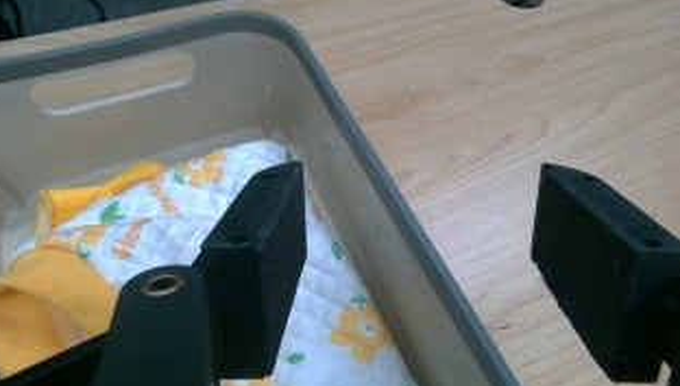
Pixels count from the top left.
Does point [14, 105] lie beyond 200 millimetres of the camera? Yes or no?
Yes.
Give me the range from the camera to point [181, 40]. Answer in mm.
Approximately 261 millimetres.
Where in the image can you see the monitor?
I can't find the monitor in this picture.
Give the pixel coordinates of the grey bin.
[349, 145]
